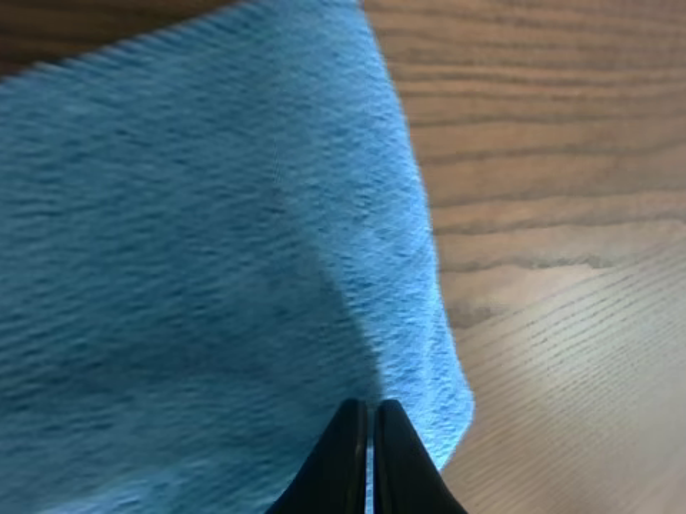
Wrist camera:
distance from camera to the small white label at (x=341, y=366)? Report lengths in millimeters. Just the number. not visible
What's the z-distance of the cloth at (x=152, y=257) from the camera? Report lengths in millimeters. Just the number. 92
